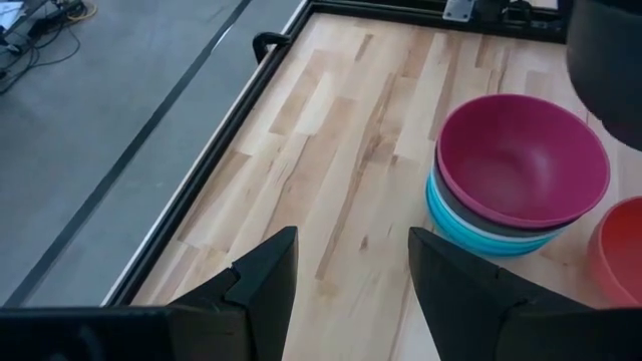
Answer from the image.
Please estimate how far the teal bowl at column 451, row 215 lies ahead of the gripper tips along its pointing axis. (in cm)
20.9
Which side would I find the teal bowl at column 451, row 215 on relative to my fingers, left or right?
right
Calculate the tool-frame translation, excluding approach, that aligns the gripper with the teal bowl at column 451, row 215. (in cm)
right 12.2 and down 9.0
